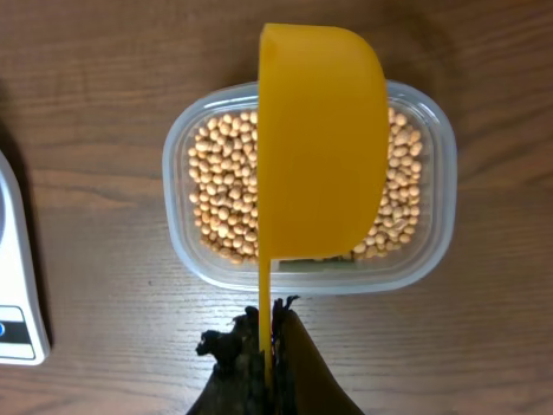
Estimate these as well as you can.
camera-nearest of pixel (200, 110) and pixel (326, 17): pixel (200, 110)
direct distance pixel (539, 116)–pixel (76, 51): 330 millimetres
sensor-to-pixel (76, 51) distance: 277 millimetres
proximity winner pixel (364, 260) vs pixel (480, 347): pixel (364, 260)
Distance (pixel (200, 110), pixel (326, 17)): 119 millimetres
